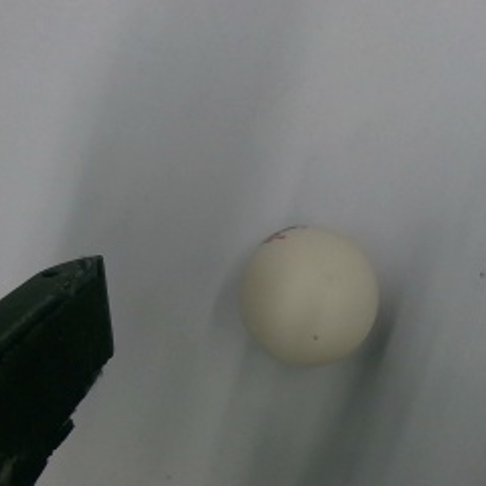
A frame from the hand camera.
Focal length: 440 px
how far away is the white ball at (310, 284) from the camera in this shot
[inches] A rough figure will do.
Looks like 4 inches.
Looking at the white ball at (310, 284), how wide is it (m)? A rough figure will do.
Best guess: 0.04 meters.
